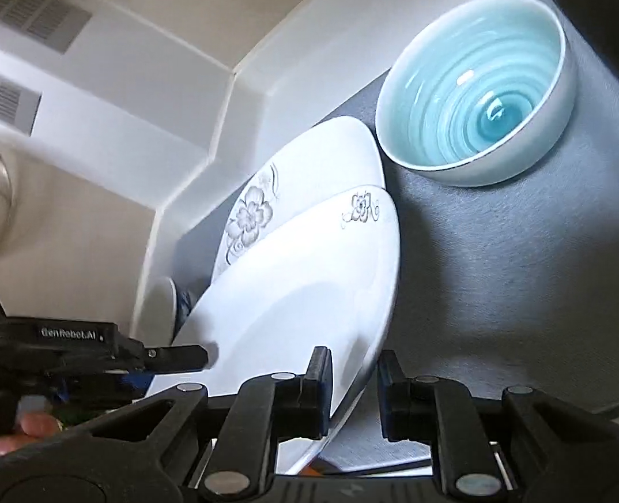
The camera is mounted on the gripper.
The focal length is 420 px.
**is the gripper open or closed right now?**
partly closed, around a rim

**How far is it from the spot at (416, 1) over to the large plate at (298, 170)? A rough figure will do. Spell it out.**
Two hundred four millimetres.

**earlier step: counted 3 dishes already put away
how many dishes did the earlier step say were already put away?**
it said 3 dishes were already put away.

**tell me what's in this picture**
a black gripper has its jaws around the edge of a white plate, with another flower-patterned plate behind it and a teal bowl off to the right on a grey surface.

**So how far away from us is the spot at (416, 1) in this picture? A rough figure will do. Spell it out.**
Three hundred fifty-seven millimetres.

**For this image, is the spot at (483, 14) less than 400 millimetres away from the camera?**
Yes.

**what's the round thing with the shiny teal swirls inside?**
a bowl

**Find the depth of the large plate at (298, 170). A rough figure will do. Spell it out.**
Three hundred sixty millimetres.

